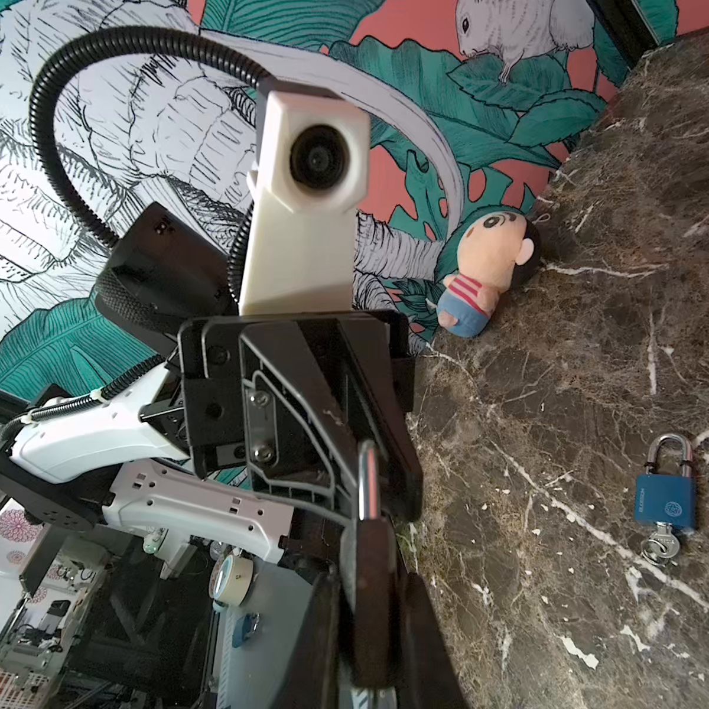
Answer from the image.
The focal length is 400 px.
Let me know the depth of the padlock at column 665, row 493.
The camera is 29.9 cm from the padlock at column 665, row 493.
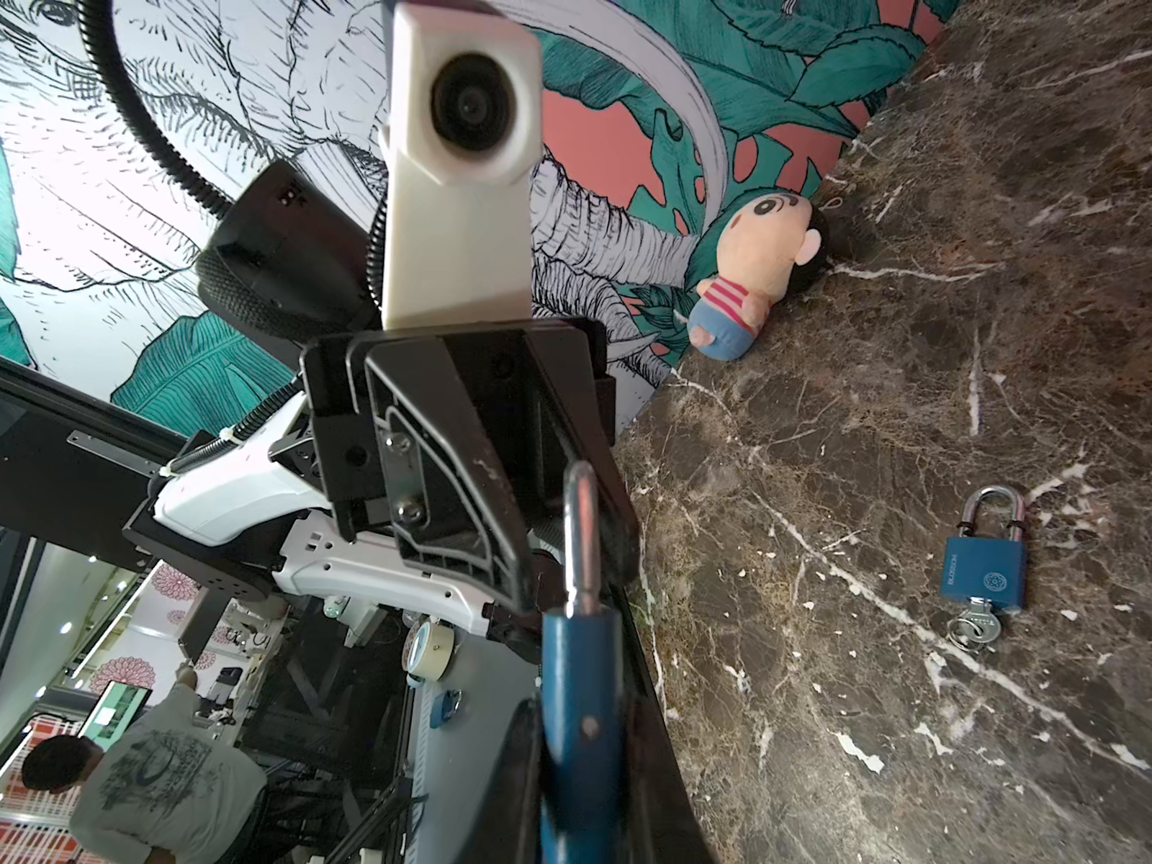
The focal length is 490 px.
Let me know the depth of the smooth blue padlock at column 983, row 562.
The camera is 28.2 cm from the smooth blue padlock at column 983, row 562.
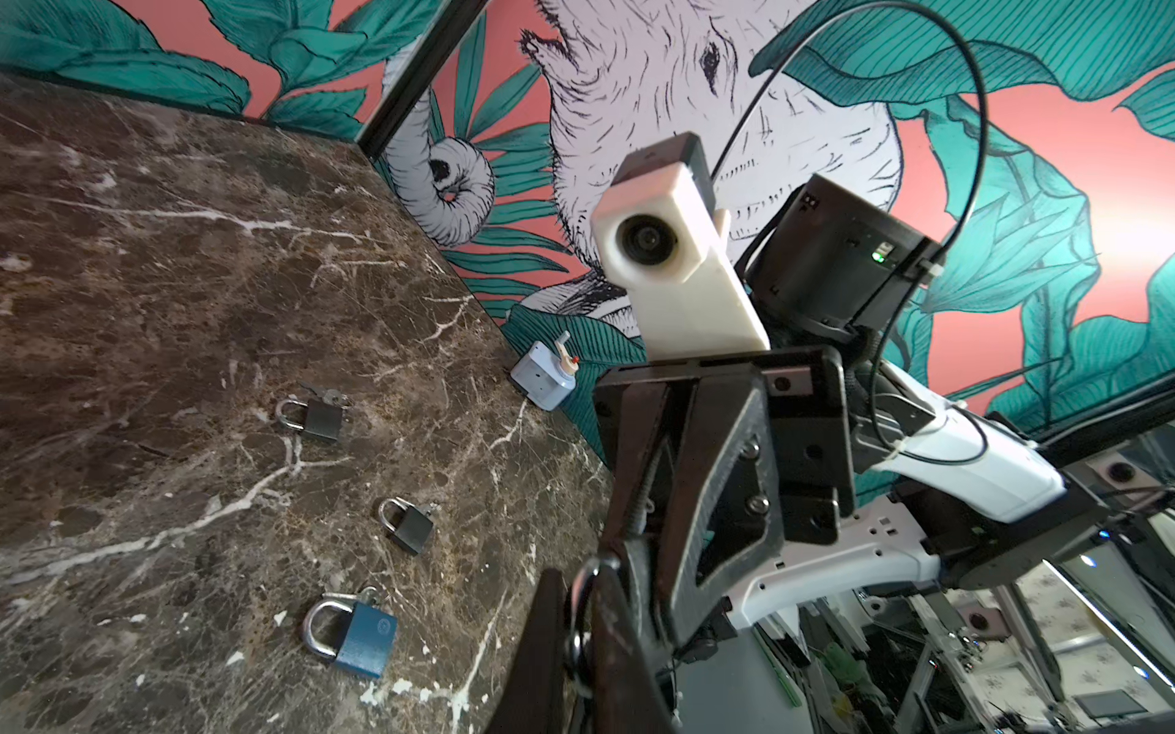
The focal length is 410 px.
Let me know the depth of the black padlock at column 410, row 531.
The camera is 36.6 cm from the black padlock at column 410, row 531.
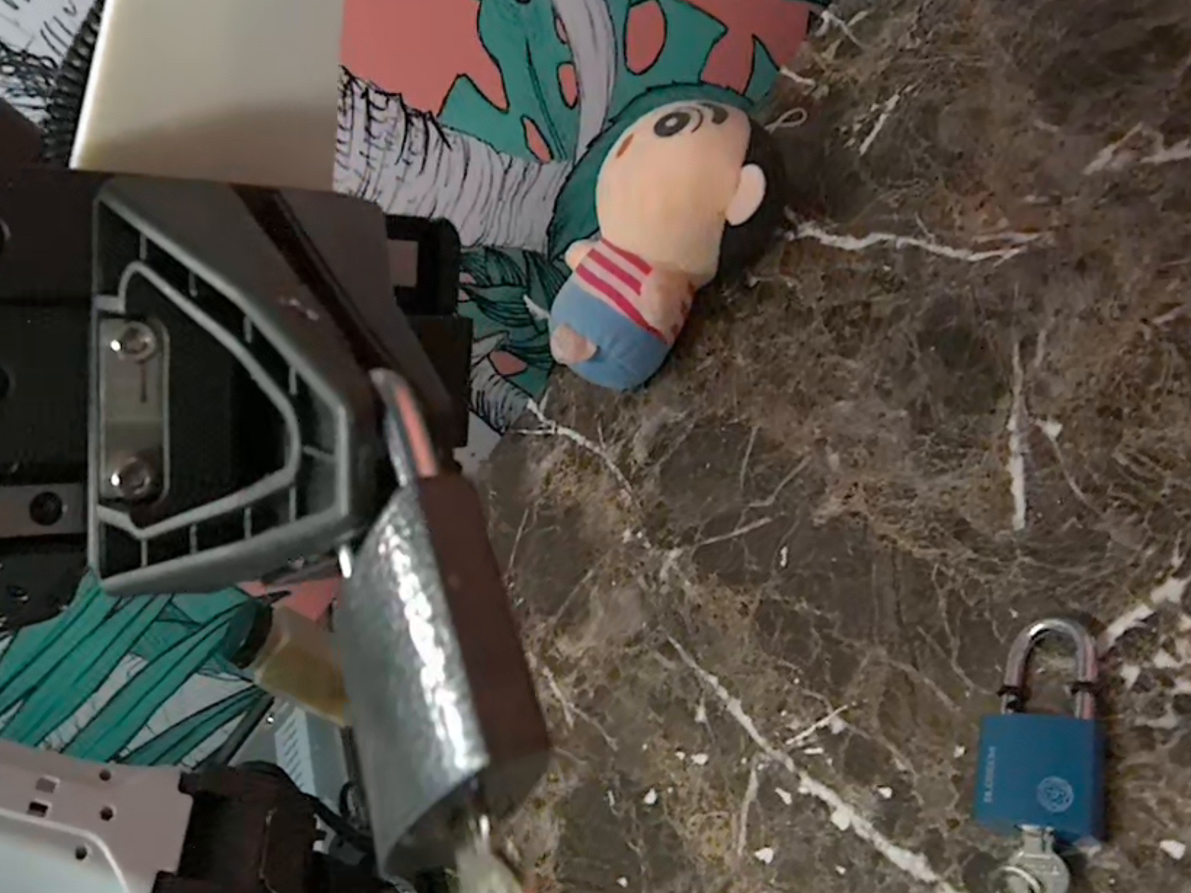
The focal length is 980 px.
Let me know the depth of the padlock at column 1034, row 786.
The camera is 31.8 cm from the padlock at column 1034, row 786.
